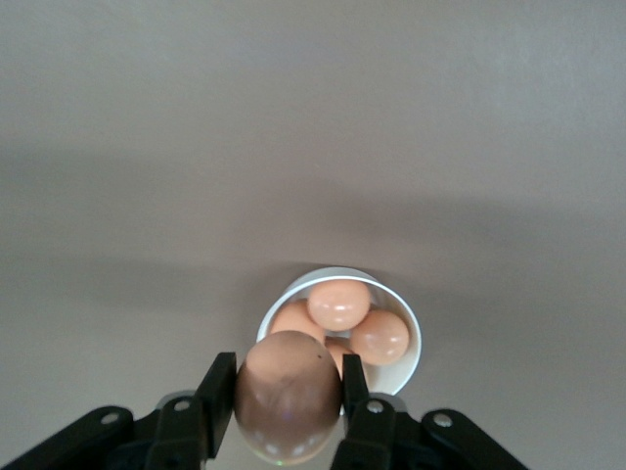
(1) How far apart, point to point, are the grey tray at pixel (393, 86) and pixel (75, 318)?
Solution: I can't find the grey tray in this picture.
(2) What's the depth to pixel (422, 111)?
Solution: In this image, the depth of pixel (422, 111) is roughly 264 mm.
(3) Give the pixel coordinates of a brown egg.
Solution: (289, 395)
